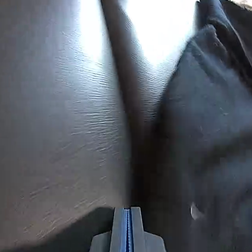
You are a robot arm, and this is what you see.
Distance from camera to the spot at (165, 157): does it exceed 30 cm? No
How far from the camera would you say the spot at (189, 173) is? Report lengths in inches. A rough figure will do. 6 in
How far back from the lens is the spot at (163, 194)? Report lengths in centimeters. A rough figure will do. 14 cm
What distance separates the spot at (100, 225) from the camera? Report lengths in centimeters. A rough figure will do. 12 cm
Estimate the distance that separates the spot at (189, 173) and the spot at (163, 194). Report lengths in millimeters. 25 mm
